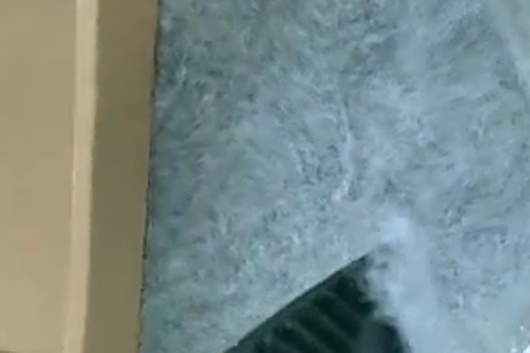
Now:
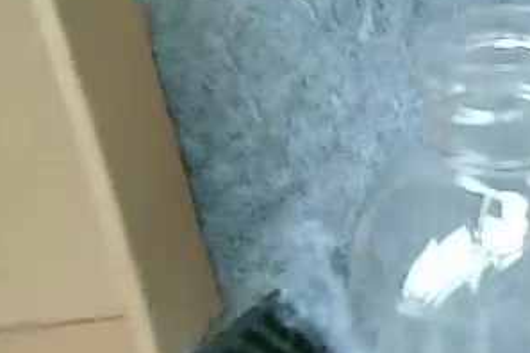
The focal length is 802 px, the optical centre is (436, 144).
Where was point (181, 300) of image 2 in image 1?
out of view
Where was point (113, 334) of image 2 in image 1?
out of view
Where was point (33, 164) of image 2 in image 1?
[8, 208]
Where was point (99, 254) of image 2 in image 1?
[41, 300]
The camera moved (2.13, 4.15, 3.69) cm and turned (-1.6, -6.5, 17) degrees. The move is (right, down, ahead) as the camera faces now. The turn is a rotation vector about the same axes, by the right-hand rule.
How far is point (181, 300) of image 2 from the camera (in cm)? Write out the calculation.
In image 1: out of view, so can't triangulate
Depth: about 20.5 cm
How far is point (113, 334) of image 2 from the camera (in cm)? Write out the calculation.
In image 1: out of view, so can't triangulate
Depth: about 22.2 cm
